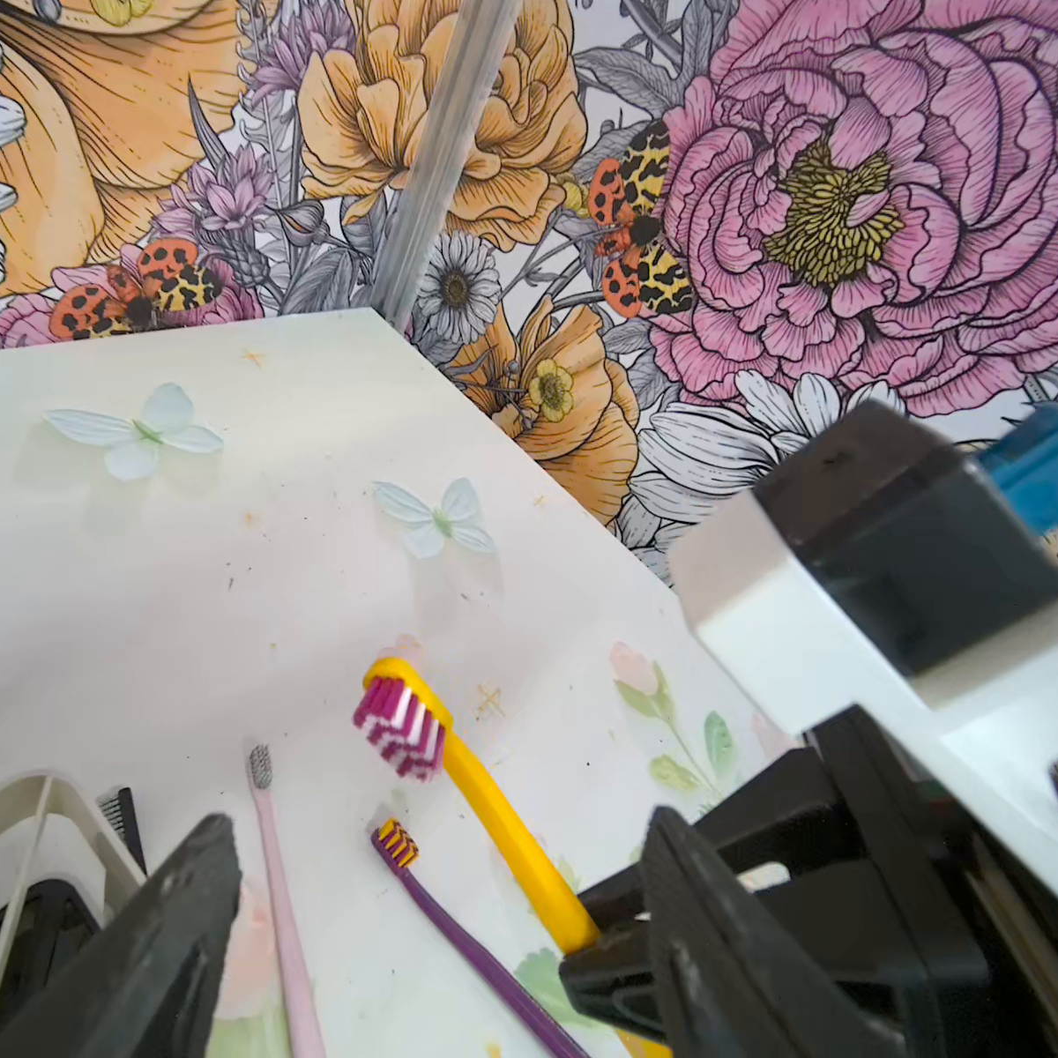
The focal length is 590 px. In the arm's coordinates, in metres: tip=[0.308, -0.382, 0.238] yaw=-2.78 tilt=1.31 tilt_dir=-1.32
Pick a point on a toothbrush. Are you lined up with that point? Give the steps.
Toothbrush: pixel (296, 982)
Going straight down, the gripper lands at: (233, 1055)
Offset right in the picture: about 0.021 m
Offset up in the picture: about 0.024 m
Picture right, in the arm's axes = (cos(yaw), sin(yaw)) = (cos(-2.78), sin(-2.78)) = (-0.935, -0.354)
Picture up, in the arm's axes = (-sin(yaw), cos(yaw)) = (0.354, -0.935)
Move = offset right * picture right + offset up * picture up = 0.021 * (-0.935, -0.354) + 0.024 * (0.354, -0.935) = (-0.011, -0.030) m
New position = tip + move = (0.308, -0.382) + (-0.011, -0.030) = (0.297, -0.412) m
Distance to move = sqrt((-0.011)^2 + (-0.030)^2) = 0.032 m
Lined up (within 0.02 m)? 0.032 >= 0.02, so no
